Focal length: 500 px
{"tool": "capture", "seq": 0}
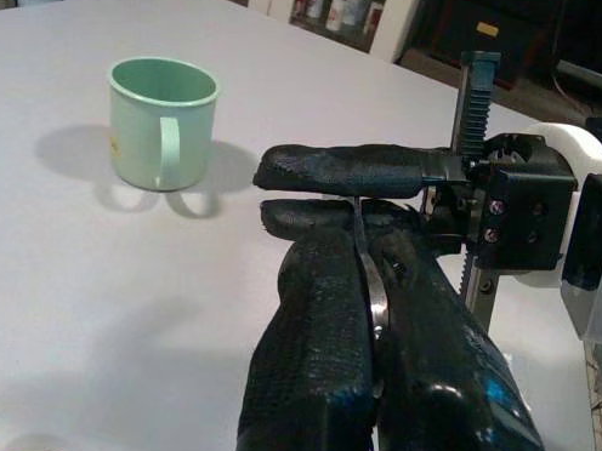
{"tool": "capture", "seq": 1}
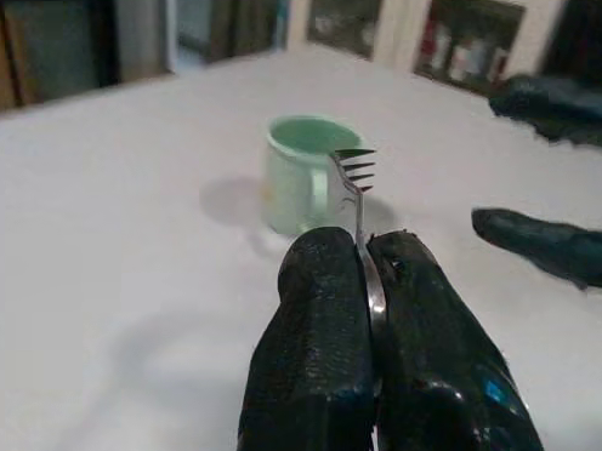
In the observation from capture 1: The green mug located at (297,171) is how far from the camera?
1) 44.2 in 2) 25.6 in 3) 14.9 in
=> 3)
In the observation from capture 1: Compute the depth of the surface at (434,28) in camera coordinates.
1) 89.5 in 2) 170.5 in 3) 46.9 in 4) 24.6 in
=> 3)
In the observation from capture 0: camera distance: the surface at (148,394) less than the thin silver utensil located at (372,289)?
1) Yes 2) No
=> 2)
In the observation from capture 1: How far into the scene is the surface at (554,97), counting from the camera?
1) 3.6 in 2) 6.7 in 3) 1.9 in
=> 2)
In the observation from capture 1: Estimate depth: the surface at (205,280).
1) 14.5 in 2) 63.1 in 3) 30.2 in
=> 1)
